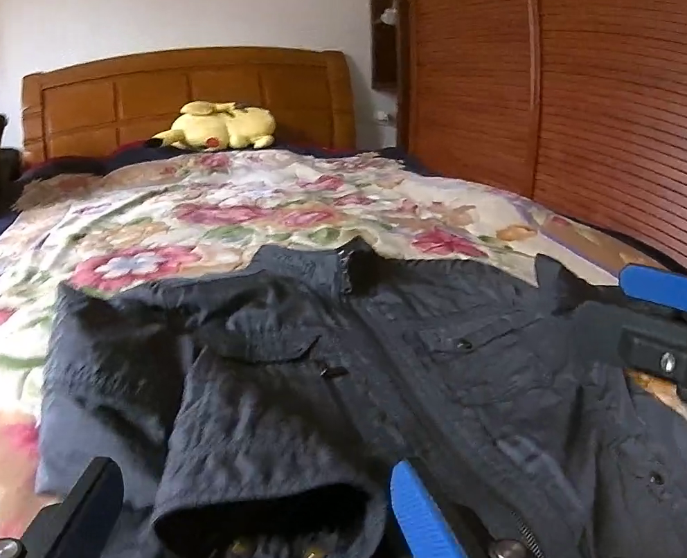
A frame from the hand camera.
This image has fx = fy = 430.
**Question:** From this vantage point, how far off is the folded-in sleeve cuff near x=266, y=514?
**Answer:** approx. 195mm

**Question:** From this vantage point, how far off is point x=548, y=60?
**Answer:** approx. 1043mm

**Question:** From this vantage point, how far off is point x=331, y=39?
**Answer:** approx. 1788mm

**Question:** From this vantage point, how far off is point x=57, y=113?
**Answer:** approx. 1319mm

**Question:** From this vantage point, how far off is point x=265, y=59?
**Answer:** approx. 1668mm

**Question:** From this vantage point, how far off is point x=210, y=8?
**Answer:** approx. 1518mm

